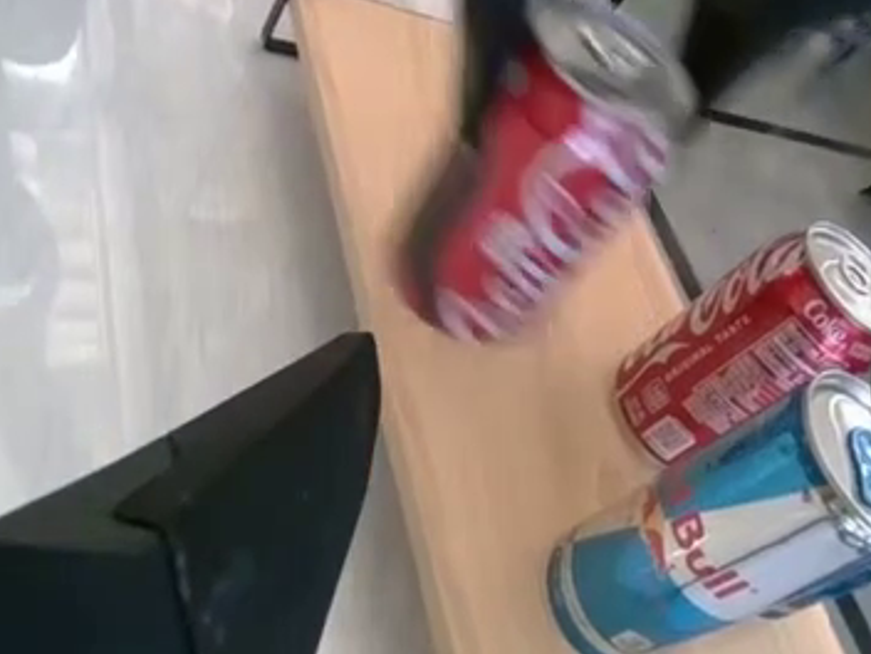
Would the tool's pointing direction hit within 5cm of the held can at (540,187)?
1. No
2. Yes

2. Yes

how far in front of the tool tip is the blue-and-silver can at (736,521), along the approach
1. 10.1cm
2. 6.8cm

1. 10.1cm

Is it an upward or downward move in the gripper's image to point at the blue-and-silver can at (736,521)?
1. down
2. up

1. down

Please say distance from gripper finger tip until the board at (379,216).
1. 28.0cm
2. 59.8cm

1. 28.0cm

Would the gripper still be short of the held can at (540,187) after advancing 30cm in the direction it points?
1. No
2. Yes

1. No

